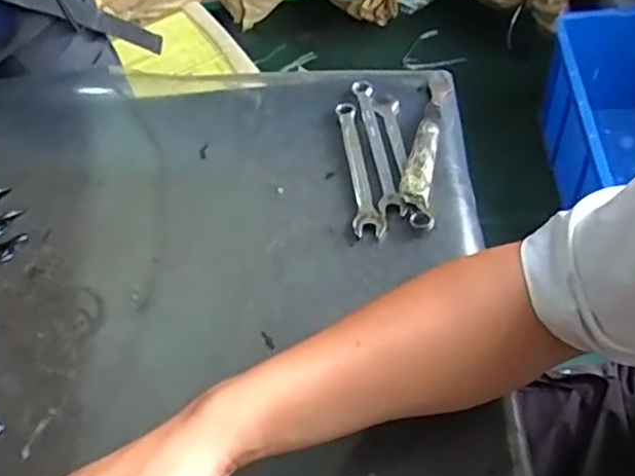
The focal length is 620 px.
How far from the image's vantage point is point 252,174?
1.865ft

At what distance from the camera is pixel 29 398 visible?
1.542 feet

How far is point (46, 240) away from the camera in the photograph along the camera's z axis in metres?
0.559

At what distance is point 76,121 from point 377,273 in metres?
0.344

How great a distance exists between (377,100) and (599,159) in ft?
2.293

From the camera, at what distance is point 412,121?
573 mm

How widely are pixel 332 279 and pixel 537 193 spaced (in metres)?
1.287

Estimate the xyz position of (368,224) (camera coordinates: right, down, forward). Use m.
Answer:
(0.043, -0.011, 0.514)

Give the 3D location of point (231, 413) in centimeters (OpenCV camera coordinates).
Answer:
(-4.4, 9.0, 32.0)

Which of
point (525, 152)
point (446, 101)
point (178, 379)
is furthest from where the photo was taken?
point (525, 152)

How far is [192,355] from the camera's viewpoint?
1.551 ft

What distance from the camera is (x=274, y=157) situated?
1.899 ft

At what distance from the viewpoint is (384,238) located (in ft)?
1.680

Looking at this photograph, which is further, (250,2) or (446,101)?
(250,2)

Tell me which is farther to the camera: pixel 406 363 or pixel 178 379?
pixel 178 379

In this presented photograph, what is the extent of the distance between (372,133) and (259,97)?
125 mm

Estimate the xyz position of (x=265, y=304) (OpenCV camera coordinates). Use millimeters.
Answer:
(-41, 53, 492)

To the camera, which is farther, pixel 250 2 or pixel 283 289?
pixel 250 2

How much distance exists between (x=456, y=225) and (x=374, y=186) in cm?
7.9

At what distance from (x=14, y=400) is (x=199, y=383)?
0.139 meters

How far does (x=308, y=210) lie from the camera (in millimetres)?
539

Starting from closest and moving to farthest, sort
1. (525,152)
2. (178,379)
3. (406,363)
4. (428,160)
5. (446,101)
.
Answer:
(406,363)
(178,379)
(428,160)
(446,101)
(525,152)

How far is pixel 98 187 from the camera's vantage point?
0.570 meters
